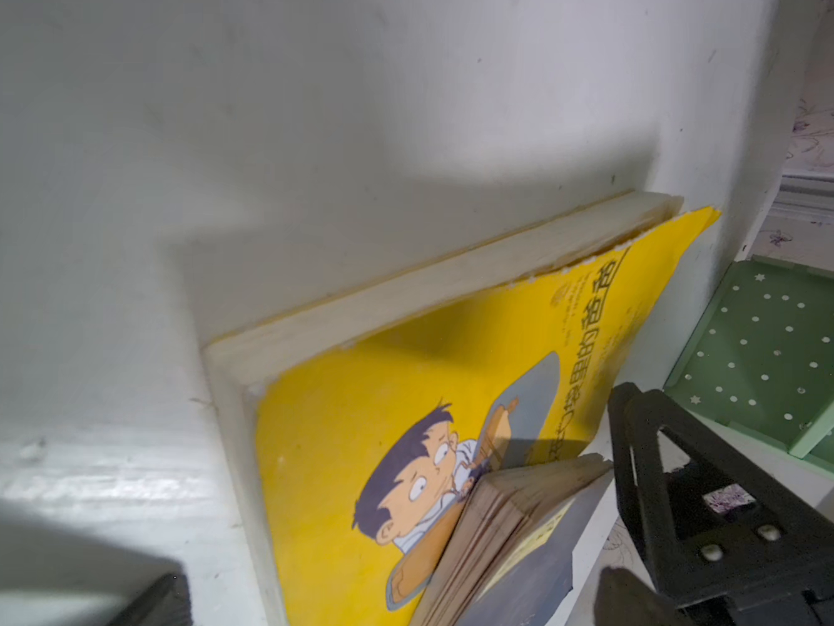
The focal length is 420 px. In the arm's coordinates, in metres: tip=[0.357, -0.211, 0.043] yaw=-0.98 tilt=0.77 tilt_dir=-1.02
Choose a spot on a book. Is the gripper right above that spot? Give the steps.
Book: at (463, 362)
Spot straight below the gripper: (343, 536)
Error right in the picture ~ 0.040 m
Error up in the picture ~ 0.035 m
Picture right, in the arm's axes = (cos(yaw), sin(yaw)) = (cos(-0.98), sin(-0.98)) = (0.557, -0.830)
Picture up, in the arm's axes = (-sin(yaw), cos(yaw)) = (0.830, 0.557)
Move = error right * picture right + error up * picture up = 0.040 * (0.557, -0.830) + 0.035 * (0.830, 0.557) = (0.051, -0.014) m
Goal = tip + move = (0.357, -0.211) + (0.051, -0.014) = (0.408, -0.225) m
Length of the move = sqrt(0.051**2 + (-0.014)**2) = 0.053 m
Lined up (within 0.02 m)? 0.053 >= 0.02, so no
